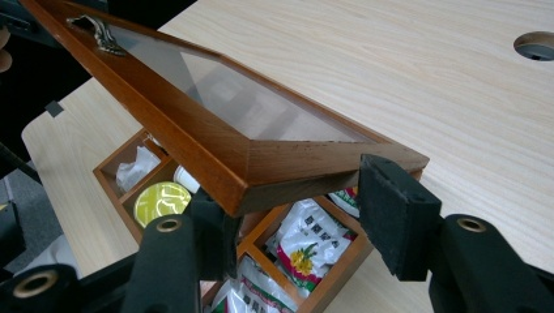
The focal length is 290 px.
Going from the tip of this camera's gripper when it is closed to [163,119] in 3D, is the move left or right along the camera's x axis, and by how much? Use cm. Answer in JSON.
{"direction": "left", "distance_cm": 4.0}

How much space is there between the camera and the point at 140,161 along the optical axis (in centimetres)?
30.7

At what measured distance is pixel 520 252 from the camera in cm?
21.5

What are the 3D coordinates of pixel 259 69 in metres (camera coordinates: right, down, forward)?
(-0.024, -0.124, 0.405)

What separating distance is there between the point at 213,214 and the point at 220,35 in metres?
0.469

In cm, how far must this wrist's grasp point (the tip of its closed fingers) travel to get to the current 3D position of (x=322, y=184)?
2.7

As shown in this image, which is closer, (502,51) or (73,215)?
(502,51)

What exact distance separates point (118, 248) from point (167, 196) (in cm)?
9.2

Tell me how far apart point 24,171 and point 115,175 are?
0.586 feet

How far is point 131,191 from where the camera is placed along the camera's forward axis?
27.5cm

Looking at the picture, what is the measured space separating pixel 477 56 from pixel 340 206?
0.262m

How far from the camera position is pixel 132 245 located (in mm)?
301

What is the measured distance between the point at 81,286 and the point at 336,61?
0.371 m

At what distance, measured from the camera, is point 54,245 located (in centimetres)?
42.2

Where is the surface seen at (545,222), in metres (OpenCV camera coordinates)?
(0.210, 0.052, 0.221)

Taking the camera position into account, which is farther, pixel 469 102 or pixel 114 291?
pixel 469 102

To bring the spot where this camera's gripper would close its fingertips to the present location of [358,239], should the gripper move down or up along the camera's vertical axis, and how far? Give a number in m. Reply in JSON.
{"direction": "down", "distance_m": 0.052}

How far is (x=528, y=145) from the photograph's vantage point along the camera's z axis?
256mm

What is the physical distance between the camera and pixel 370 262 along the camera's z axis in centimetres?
23.6

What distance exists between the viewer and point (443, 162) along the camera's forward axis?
26.7cm

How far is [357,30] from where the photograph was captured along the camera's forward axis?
0.399 meters

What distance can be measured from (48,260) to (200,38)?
0.408 metres

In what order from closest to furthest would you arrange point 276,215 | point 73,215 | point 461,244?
point 461,244, point 276,215, point 73,215

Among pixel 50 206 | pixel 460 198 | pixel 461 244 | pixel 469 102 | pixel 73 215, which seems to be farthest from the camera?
pixel 50 206

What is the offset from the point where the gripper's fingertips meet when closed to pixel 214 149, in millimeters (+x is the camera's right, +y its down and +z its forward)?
(-24, -8, -42)

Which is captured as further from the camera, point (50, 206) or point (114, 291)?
point (50, 206)

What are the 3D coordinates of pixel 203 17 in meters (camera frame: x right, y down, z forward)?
(-0.137, -0.259, 0.527)
